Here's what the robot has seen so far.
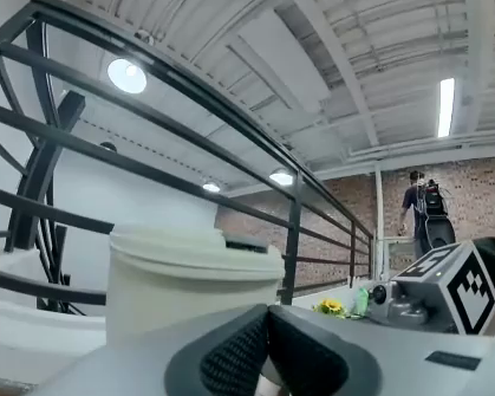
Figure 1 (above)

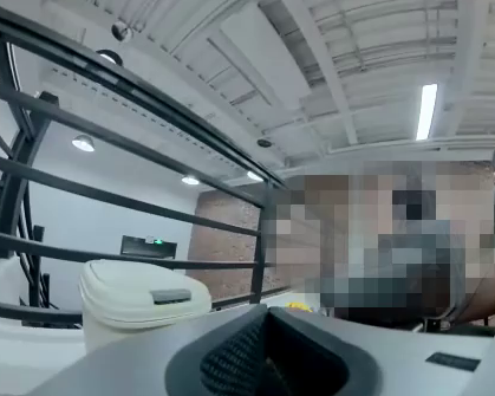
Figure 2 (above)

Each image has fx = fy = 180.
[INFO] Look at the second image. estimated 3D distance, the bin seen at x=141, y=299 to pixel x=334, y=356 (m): 0.27
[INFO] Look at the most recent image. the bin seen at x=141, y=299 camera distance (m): 0.22
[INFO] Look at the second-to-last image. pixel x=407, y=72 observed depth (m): 2.17
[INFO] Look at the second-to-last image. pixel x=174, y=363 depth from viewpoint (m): 0.04
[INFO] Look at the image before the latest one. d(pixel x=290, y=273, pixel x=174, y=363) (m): 1.20
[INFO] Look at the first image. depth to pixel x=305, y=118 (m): 3.96
